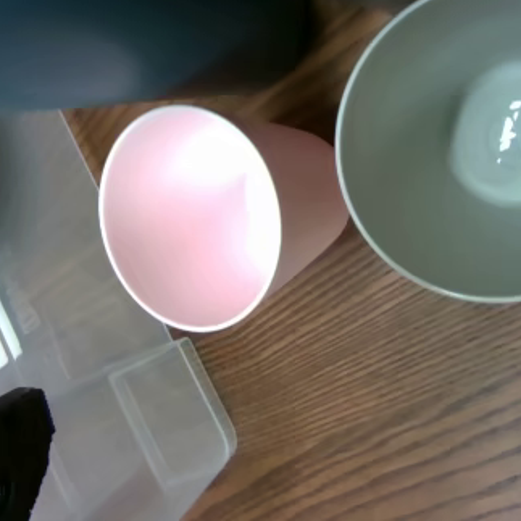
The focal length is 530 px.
If the gripper kept going straight, would its path pass within 0.02 m of the pink cup? Return a boolean.
Answer:
False
In the frame, are the jaws right or left of the bowl seen at (x=508, y=125)?
Answer:
Left
What's the vertical direction in the image for the gripper to retreat from the bowl seen at (x=508, y=125)?
Answer:
Down
